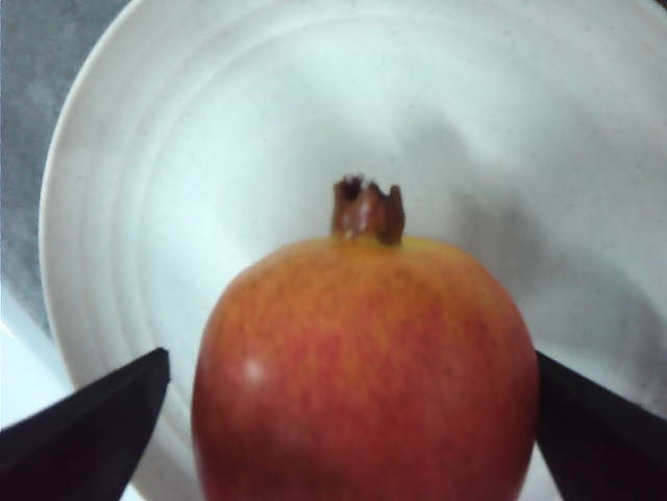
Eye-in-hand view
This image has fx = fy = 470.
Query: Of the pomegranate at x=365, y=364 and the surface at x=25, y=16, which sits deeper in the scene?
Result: The surface at x=25, y=16
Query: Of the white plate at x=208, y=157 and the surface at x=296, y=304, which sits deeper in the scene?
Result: The white plate at x=208, y=157
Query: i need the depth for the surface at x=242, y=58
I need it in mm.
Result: 131 mm
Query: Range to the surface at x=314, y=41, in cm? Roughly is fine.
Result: 13 cm
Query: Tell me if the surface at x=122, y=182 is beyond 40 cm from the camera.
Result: No
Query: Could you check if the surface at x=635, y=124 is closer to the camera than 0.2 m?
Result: Yes
